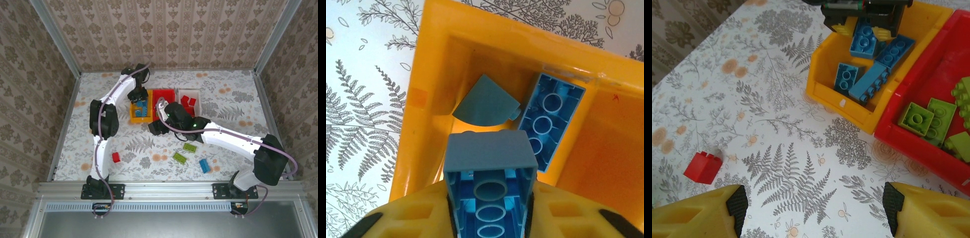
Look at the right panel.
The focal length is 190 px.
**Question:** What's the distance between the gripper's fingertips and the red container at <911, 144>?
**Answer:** 170 mm from the fingertips.

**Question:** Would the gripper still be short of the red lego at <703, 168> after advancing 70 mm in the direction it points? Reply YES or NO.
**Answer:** YES

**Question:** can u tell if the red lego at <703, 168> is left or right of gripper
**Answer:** Left, that's it.

